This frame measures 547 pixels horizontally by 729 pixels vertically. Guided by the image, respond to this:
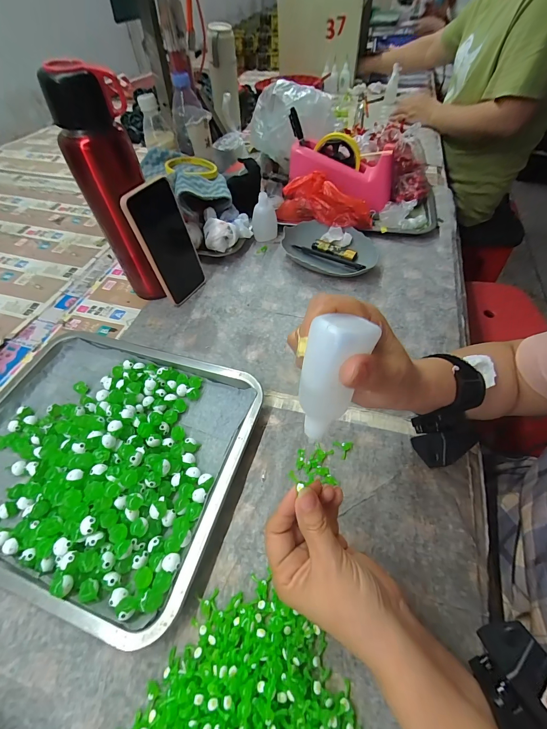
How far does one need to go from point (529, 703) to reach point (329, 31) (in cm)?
149.2

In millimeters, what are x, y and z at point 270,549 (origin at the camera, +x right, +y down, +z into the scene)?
(-2, 131, 217)

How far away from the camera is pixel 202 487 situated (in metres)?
0.302

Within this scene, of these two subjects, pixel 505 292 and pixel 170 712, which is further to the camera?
pixel 505 292

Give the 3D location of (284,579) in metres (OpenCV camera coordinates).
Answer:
(0.008, 0.148, 0.209)

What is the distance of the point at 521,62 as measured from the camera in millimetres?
652

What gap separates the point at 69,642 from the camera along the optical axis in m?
0.250

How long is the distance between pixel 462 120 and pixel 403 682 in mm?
1054

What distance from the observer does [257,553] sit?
0.279 meters

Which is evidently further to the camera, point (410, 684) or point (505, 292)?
point (505, 292)

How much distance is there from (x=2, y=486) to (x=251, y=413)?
272 millimetres

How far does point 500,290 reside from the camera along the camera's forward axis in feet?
2.794

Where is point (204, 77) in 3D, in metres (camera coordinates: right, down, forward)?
(-0.212, -0.886, 0.943)

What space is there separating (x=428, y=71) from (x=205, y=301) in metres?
1.251

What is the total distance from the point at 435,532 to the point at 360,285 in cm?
34.5

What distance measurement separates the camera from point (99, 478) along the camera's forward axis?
0.294 meters

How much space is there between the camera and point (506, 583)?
0.291 metres

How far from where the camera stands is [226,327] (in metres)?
0.447

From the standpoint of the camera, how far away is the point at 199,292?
49.7 centimetres

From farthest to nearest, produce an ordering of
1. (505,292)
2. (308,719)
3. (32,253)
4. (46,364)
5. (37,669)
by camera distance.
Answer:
(505,292), (32,253), (46,364), (37,669), (308,719)

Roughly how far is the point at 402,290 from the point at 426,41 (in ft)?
3.421

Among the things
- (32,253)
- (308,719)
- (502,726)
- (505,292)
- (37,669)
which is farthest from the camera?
(505,292)

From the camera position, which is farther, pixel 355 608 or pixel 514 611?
pixel 514 611
